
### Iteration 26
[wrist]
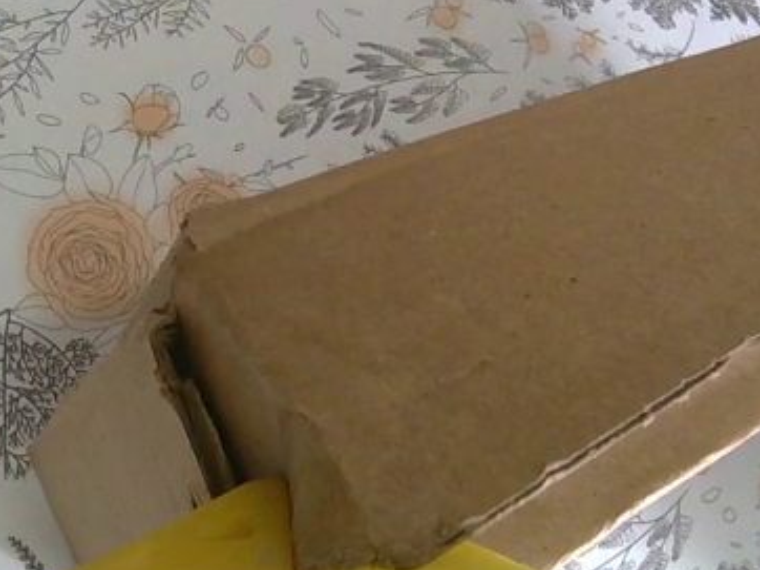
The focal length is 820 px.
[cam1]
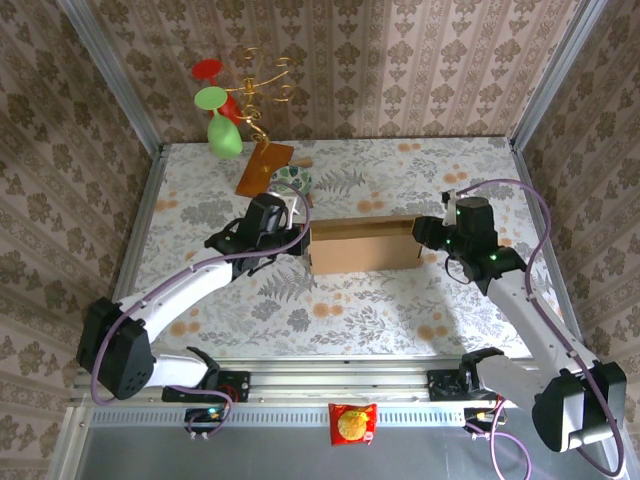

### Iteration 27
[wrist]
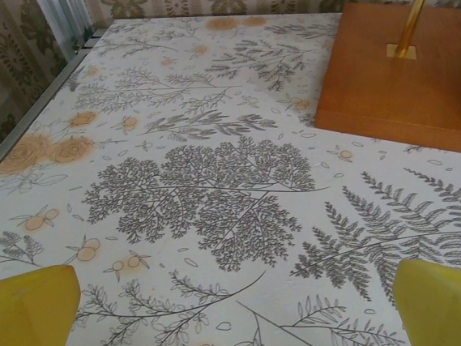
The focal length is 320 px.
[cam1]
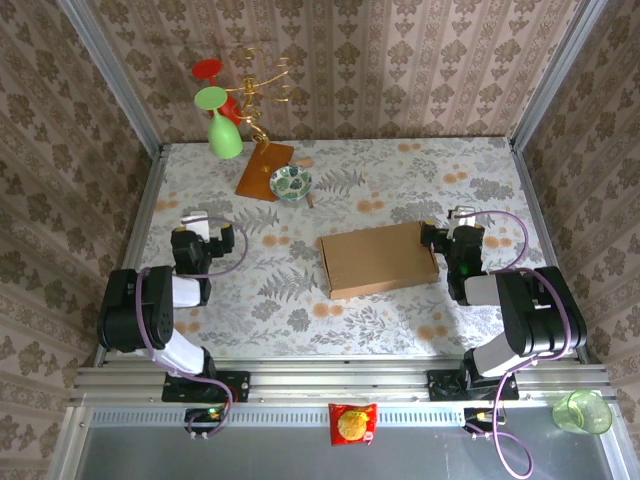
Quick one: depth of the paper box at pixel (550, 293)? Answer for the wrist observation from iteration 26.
Approximately 10.0 cm.
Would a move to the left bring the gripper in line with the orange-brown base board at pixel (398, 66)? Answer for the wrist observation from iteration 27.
no
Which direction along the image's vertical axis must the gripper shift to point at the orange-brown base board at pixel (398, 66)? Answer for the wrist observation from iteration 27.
Go up to aim at the orange-brown base board at pixel (398, 66).
